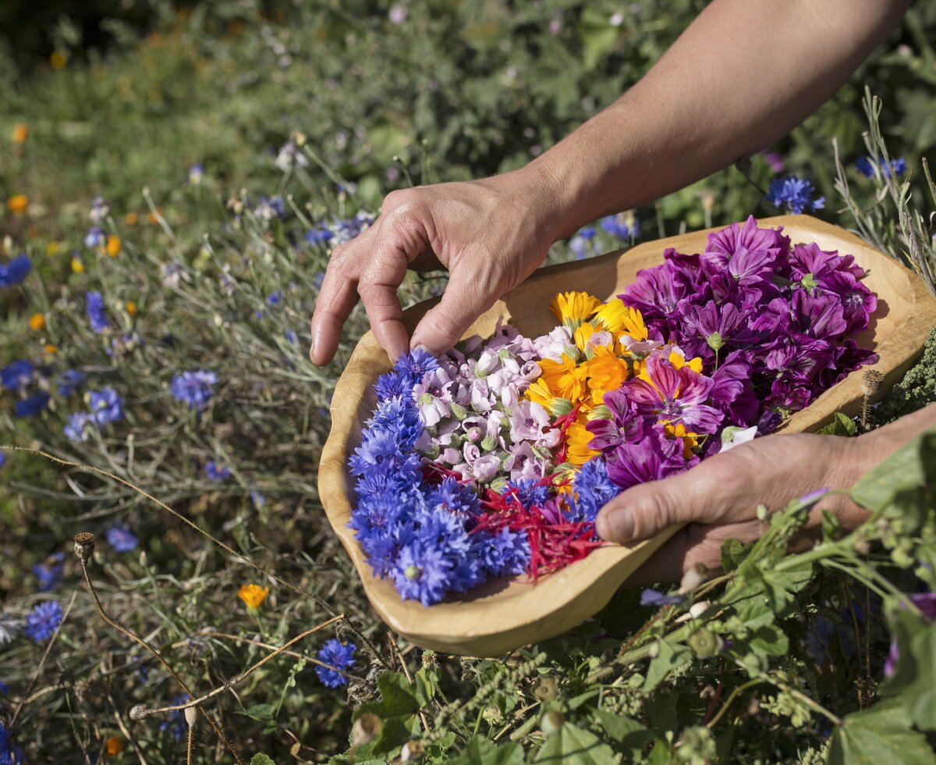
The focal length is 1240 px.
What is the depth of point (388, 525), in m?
0.64
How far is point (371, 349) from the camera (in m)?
0.77
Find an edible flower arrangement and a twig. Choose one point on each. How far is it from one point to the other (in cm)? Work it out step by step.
Edible flower arrangement: at (596, 408), depth ≈ 69.2 cm
Twig: at (235, 681), depth ≈ 68.0 cm
Offset in the image plane ≈ 24.9 cm
Depth offset = 69.2 - 68.0 = 1.2 cm
Total distance = √(offset in the image plane² + depth offset²) = √(24.9² + 1.2²) = 24.9 cm
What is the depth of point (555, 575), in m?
0.63
